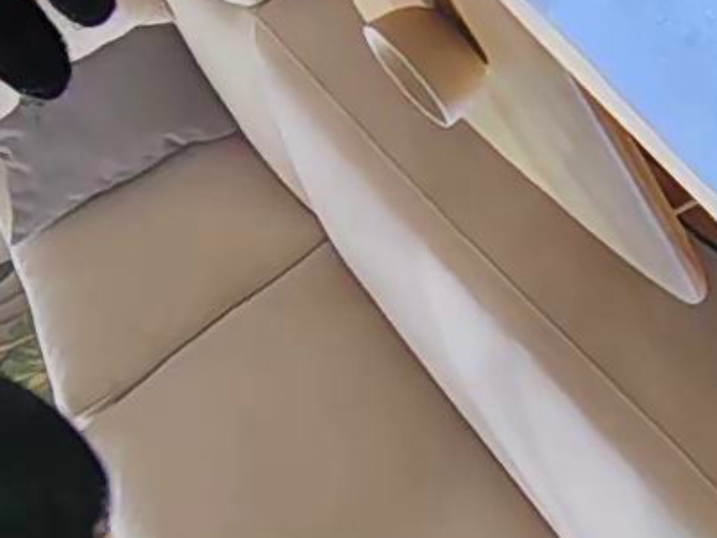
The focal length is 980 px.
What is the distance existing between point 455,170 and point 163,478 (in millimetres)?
277

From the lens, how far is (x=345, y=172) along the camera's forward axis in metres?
0.732

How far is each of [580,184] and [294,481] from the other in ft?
0.846

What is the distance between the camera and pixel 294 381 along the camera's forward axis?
0.652 metres

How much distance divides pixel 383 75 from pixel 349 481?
1.083 feet

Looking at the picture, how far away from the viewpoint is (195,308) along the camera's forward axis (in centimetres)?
71.2

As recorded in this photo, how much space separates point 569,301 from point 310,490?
0.193m

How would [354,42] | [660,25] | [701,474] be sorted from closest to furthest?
[660,25] < [701,474] < [354,42]

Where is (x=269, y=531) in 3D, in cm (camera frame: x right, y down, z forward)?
(-5.0, 15.4, 58.1)

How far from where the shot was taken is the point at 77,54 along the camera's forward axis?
0.871m

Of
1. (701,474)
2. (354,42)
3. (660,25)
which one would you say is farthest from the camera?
(354,42)

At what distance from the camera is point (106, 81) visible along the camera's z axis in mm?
852

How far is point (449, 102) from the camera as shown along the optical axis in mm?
718

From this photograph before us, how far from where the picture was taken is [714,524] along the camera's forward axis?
470mm

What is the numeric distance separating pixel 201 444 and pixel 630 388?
274mm

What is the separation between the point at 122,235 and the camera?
77.0cm

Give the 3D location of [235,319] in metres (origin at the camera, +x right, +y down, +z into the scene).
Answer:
(-0.080, 0.036, 0.699)

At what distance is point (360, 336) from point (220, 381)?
0.310 ft

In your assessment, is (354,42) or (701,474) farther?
(354,42)

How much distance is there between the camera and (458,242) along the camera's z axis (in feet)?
2.116

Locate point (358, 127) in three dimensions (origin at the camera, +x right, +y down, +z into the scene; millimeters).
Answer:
(4, -102, 745)

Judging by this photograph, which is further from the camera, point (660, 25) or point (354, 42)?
point (354, 42)
